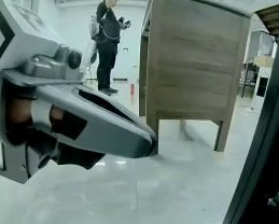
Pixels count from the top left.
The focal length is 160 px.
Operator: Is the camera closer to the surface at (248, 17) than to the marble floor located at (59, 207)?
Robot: No
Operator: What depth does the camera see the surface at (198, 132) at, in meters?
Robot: About 1.151m from the camera.
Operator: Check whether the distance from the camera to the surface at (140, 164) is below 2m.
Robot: Yes
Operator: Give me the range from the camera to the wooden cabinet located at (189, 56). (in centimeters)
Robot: 72.7cm, roughly.
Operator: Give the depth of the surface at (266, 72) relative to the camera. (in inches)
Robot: Around 106.0in.
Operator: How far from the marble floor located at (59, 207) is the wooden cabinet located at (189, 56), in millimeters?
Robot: My estimate is 799mm.
